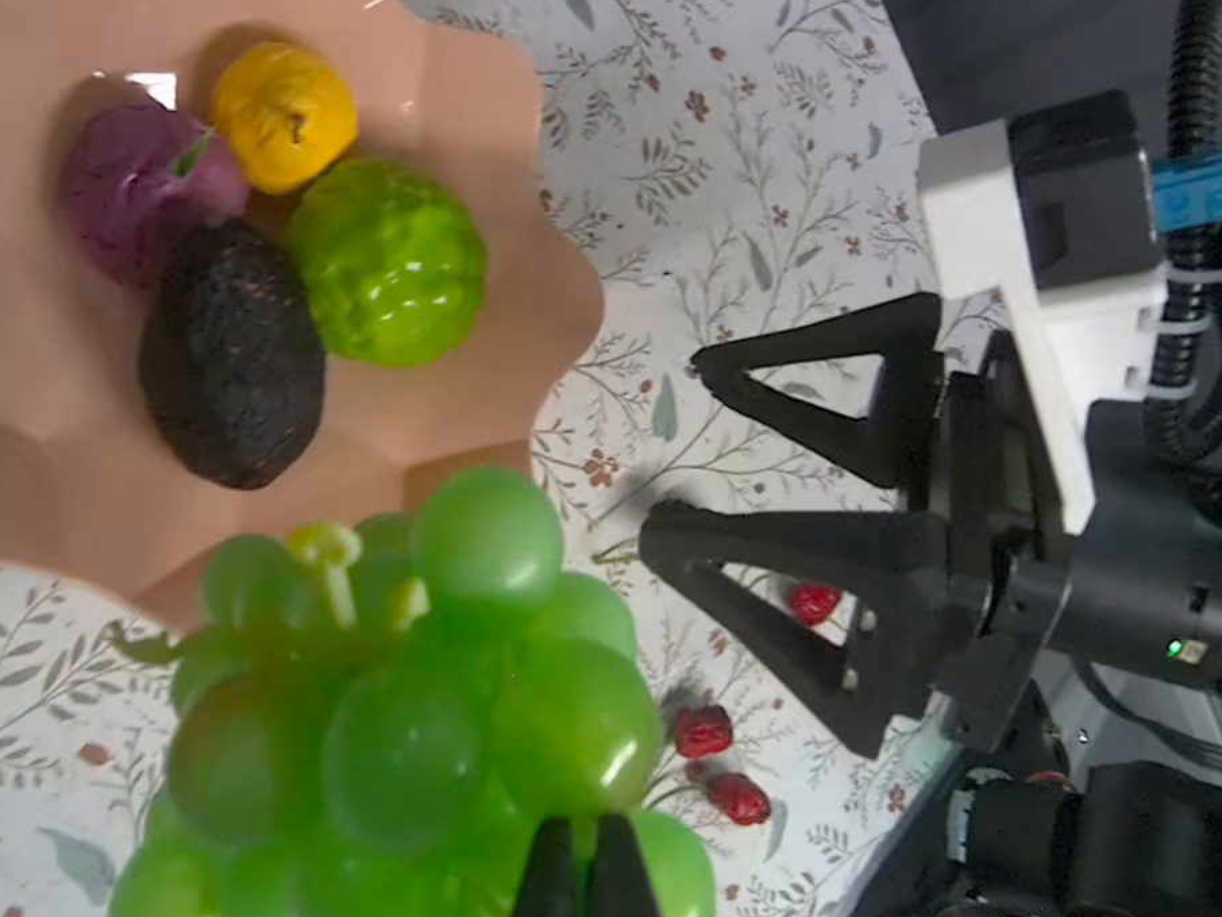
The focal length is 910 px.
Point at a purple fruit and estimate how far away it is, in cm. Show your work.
Pixel: (149, 170)
Opposite edges: (76, 238), (211, 130)
Size in pixels = √((211 - 76)² + (238 - 130)²) = 173 px
Actual size ≈ 5.4 cm
Depth = focal length × actual size / size in pixels = 910 × 5.4 / 173 = 28.4 cm
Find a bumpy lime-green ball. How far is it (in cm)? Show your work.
Pixel: (382, 232)
Opposite edges: (352, 159), (430, 361)
Size in pixels = √((430 - 352)² + (361 - 159)²) = 217 px
Actual size ≈ 7.3 cm
Depth = focal length × actual size / size in pixels = 910 × 7.3 / 217 = 30.6 cm
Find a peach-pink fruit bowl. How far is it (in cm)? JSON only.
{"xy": [31, 469], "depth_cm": 27.9}
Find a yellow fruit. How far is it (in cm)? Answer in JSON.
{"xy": [284, 115], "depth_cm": 31.8}
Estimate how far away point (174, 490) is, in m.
0.313
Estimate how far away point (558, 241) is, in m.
0.379
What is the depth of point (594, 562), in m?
0.426
